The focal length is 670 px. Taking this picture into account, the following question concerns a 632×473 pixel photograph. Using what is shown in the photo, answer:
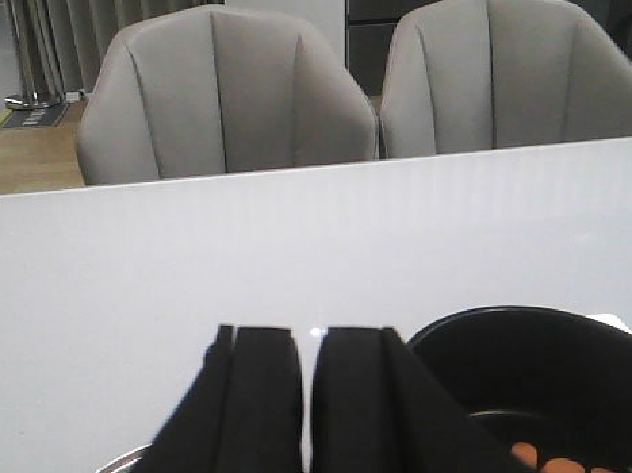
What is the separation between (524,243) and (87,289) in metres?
0.451

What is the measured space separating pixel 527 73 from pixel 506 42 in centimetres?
6.8

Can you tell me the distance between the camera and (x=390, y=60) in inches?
45.97

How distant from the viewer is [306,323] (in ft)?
1.951

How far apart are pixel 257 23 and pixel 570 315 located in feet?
2.822

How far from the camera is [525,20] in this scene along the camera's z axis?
1207 mm

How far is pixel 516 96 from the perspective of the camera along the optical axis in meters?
1.223

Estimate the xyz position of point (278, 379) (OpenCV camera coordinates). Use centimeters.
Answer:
(-0.5, 2.0, 9.4)

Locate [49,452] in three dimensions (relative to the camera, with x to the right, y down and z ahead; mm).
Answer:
(-185, 150, 468)

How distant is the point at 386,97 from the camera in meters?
1.125

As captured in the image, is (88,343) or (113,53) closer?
(88,343)

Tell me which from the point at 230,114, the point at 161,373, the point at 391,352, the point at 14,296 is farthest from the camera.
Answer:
the point at 230,114

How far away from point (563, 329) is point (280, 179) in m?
0.509

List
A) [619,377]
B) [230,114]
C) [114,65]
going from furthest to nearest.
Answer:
[230,114] → [114,65] → [619,377]

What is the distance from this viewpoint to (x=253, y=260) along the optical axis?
27.42 inches

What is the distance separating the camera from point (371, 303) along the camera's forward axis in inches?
24.40

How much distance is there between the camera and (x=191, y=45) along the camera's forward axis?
1129 mm

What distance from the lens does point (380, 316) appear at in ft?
1.968

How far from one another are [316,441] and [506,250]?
642mm

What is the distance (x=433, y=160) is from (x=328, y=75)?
0.285m

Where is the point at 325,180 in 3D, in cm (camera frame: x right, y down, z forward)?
(1.2, -7.4, 87.6)

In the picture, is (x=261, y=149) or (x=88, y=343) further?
(x=261, y=149)

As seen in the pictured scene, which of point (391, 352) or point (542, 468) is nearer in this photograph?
point (391, 352)
